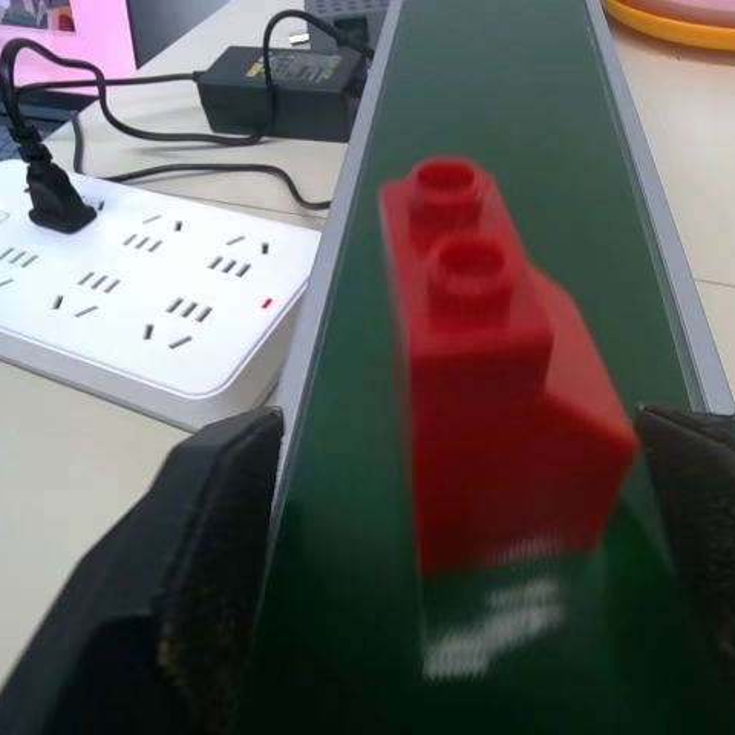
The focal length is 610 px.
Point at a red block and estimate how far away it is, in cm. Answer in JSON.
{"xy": [519, 432], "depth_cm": 8.3}
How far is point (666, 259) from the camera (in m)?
0.149
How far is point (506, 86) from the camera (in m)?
0.212
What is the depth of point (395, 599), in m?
0.095
